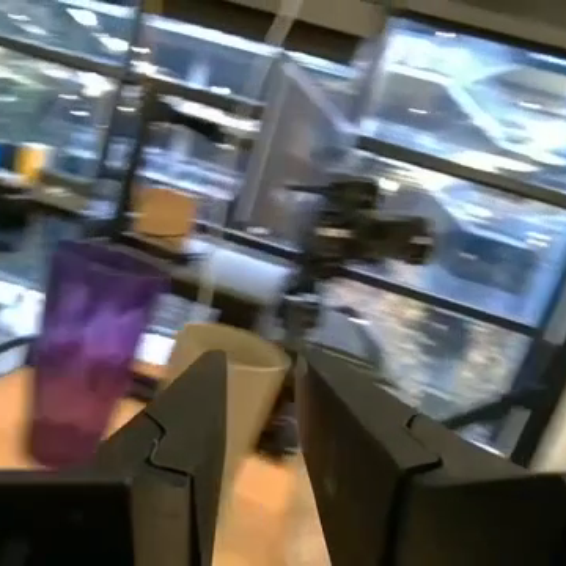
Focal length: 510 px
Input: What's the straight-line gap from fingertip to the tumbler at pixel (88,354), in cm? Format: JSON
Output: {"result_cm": 25.6}
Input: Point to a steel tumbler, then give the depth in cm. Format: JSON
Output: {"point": null, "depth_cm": null}
